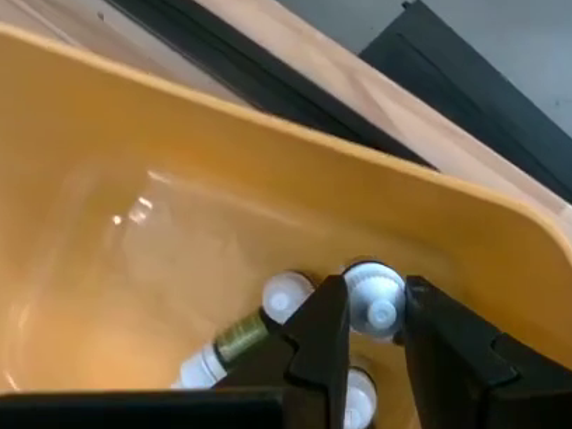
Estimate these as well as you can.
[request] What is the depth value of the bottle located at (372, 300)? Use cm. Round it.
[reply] ~10 cm.
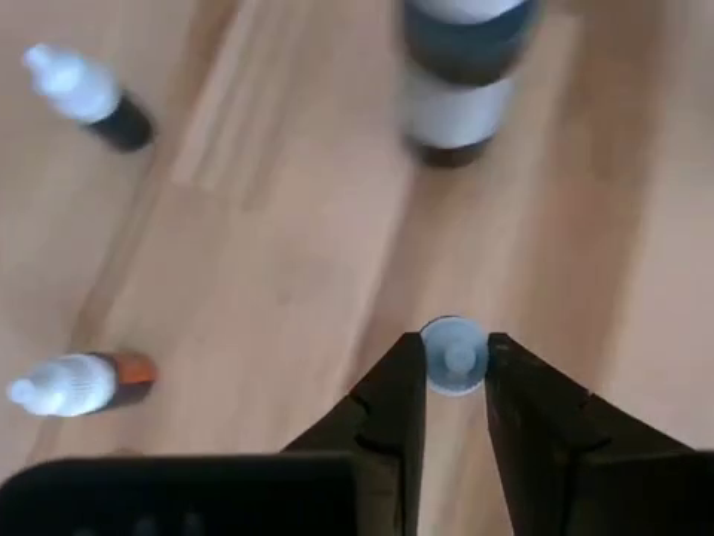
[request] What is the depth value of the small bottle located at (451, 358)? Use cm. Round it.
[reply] ~10 cm.
